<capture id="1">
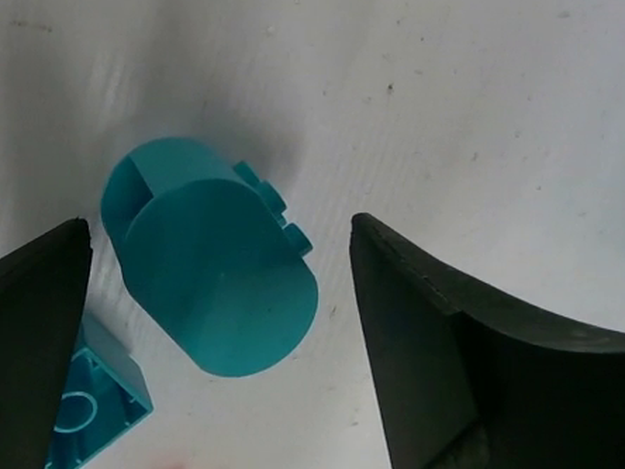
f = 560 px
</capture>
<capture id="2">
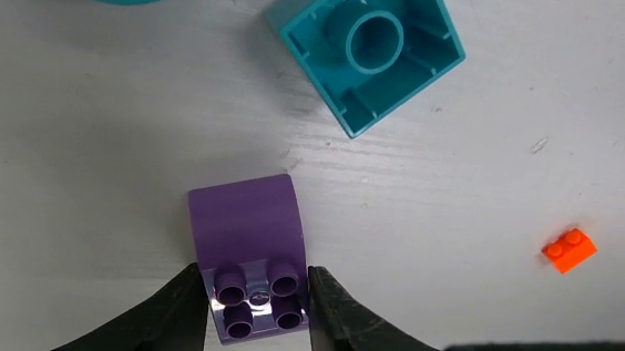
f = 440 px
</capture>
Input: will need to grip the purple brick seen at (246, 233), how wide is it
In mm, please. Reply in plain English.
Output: Best guess: 32 millimeters.
